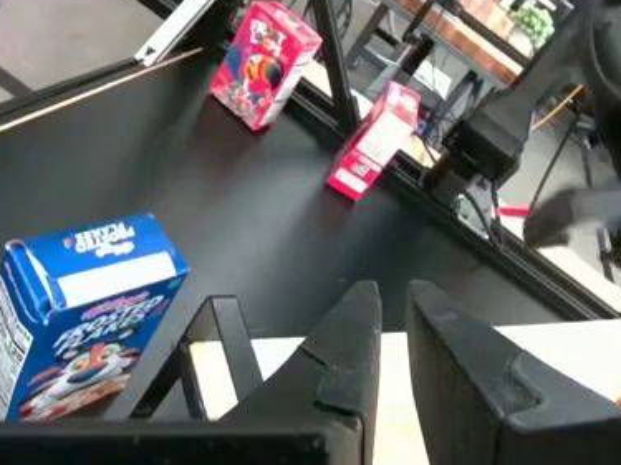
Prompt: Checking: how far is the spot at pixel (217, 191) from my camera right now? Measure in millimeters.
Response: 521 millimeters

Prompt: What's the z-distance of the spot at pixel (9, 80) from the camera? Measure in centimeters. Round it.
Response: 164 centimeters

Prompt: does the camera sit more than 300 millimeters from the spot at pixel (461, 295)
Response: yes

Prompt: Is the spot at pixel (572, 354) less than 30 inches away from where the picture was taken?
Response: yes

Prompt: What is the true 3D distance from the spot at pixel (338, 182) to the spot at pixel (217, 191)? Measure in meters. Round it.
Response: 0.15 meters

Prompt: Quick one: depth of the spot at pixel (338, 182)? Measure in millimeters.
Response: 608 millimeters

